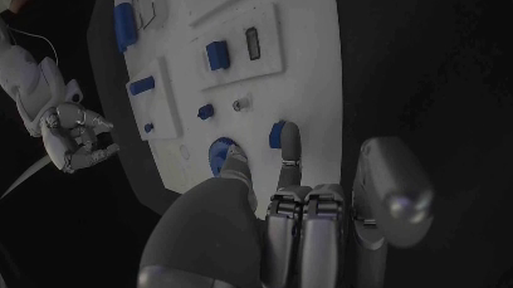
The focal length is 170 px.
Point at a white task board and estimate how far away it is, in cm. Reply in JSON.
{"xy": [263, 18], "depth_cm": 12.9}
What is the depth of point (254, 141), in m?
0.204
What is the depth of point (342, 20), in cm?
11.0
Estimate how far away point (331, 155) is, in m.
0.160
